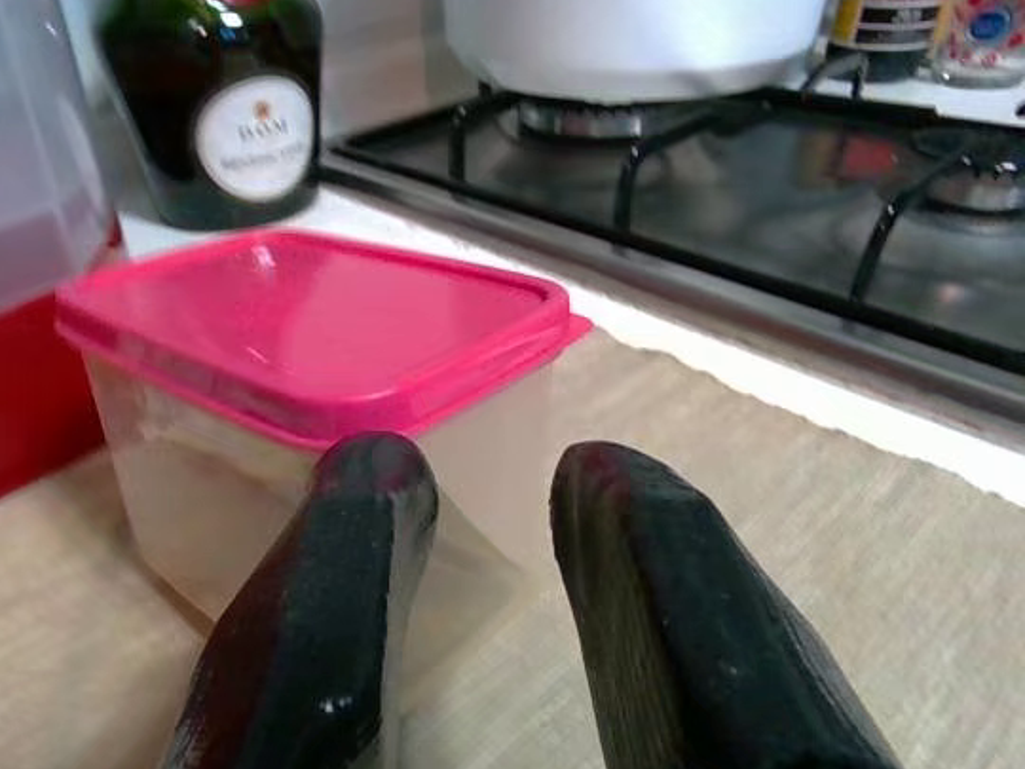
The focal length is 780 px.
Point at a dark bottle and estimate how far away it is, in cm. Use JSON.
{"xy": [209, 37], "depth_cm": 31.9}
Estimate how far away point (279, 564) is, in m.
0.07
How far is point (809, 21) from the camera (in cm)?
33.4
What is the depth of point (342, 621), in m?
0.06
